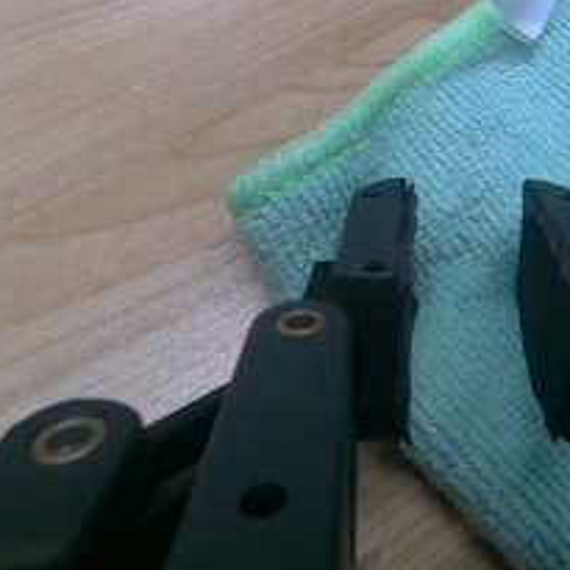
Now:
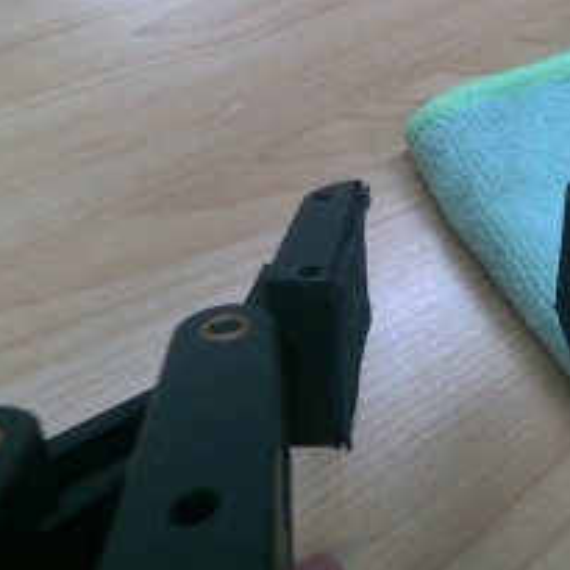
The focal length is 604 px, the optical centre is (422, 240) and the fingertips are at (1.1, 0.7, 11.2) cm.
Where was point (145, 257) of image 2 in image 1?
[11, 306]
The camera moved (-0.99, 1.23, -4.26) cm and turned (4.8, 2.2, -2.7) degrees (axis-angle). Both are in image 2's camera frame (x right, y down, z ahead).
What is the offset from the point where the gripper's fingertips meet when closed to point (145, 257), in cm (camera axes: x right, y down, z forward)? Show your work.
Same point in image 1: (11, 306)
Lens distortion: small
Without the rotation = (11, 306) rotated by (-4.8, -2.2, 2.7) degrees = (-33, 339)
Disparity in x = -33 - 145 = -178 px
Pixels from centre = -33 - 422 = -455 px
Depth = (focal length · move right - pixels from centre · move ahead) / disparity = (604 · (-0.99) - (-455) · (-4.26)) / (-178) = (-597.96 - 1938.3) / (-178) = -2536.26 / (-178) = 14.2 cm
Right of the camera = (x - centre x) · depth / focal length = (145 - 422) · 14.2 / 604 = -6.5 cm
Down from the camera = (y - centre y) · depth / focal length = (257 - 240) · 14.2 / 604 = 0.4 cm
From the fingertips = (right, down, depth) - fingertips = (-6.5, 0.4, 14.2) - (1.1, 0.7, 11.2) = (-7.6, -0.3, 3.0) cm
Would closing now pinch that exact spot? no
